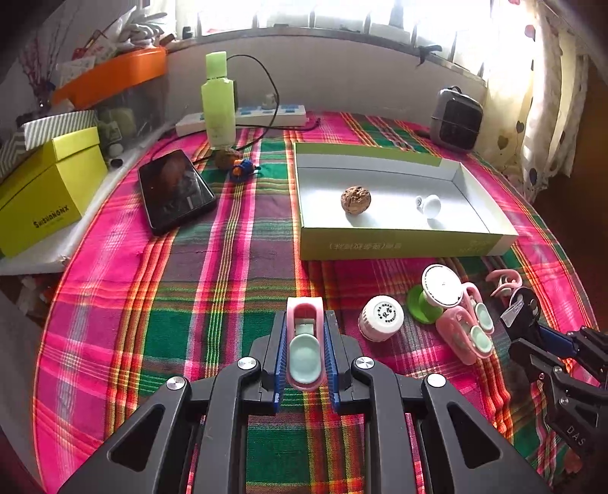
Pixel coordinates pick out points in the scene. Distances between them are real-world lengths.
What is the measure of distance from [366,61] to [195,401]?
687 millimetres

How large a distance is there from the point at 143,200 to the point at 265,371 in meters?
0.24

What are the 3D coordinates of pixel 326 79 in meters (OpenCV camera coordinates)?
(0.058, -0.452, 0.465)

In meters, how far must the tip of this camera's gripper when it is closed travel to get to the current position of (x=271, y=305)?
0.04

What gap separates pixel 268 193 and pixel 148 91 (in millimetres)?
450

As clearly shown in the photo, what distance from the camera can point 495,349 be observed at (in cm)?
13.5

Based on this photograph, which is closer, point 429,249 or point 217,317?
point 217,317

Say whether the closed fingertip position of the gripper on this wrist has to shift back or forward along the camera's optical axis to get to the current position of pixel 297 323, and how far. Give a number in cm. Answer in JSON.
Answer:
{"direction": "back", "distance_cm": 2.0}

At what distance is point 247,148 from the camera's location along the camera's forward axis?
1.032ft

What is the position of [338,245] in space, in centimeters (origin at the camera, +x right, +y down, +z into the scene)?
(2.6, -0.9, 17.1)

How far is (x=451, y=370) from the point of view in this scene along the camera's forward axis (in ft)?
0.42

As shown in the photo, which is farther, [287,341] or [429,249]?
[429,249]

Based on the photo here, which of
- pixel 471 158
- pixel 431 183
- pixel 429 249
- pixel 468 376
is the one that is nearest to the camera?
pixel 468 376

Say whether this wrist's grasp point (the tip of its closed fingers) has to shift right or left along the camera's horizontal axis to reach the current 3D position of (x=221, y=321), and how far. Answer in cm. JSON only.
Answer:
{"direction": "left", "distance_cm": 5.6}

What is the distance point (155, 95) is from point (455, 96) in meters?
0.66

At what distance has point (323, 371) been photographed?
98 mm

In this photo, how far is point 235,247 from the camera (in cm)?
18.9

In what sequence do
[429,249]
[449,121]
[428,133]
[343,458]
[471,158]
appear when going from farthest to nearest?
[428,133]
[471,158]
[449,121]
[429,249]
[343,458]

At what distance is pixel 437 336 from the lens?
0.15 metres

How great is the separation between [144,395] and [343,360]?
13.5 cm

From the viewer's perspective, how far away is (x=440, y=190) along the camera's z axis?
26.7 cm

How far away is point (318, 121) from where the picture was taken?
1.301 ft

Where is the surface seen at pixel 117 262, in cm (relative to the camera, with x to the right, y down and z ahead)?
(-17.9, 0.4, 17.3)

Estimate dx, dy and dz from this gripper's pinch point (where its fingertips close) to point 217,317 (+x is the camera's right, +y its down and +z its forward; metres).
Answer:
(-0.060, 0.006, 0.020)

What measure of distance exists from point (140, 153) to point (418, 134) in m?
0.58

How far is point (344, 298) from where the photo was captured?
165mm

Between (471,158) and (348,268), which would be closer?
(348,268)
